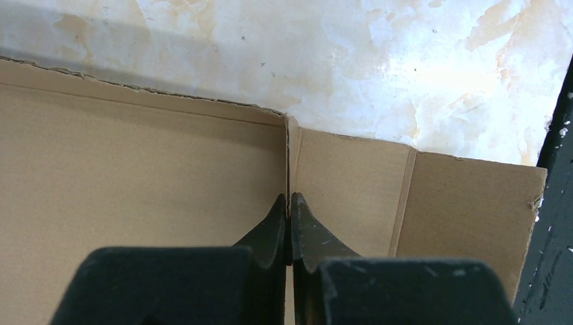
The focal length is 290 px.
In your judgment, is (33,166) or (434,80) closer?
(434,80)

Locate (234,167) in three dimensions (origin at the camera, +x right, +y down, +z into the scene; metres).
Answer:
(-0.032, 0.003, 0.168)

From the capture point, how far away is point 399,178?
160mm

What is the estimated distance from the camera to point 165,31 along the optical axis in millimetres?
170

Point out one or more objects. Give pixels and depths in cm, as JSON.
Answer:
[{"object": "cardboard", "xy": [135, 176], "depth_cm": 17.3}]

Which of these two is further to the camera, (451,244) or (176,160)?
(176,160)

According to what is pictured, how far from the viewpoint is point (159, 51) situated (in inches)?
6.75

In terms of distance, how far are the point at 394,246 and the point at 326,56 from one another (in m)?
0.11

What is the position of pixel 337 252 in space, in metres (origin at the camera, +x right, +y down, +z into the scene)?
(0.012, 0.024, 0.077)

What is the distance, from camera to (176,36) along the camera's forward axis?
0.17m

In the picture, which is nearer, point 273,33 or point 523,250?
point 523,250

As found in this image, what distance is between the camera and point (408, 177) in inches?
6.28

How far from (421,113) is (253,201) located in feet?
0.34

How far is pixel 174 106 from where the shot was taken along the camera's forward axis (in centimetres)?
16.7

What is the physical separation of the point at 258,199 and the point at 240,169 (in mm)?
20

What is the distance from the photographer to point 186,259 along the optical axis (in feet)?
0.11

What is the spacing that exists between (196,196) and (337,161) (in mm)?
84

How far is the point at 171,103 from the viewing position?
0.548 feet
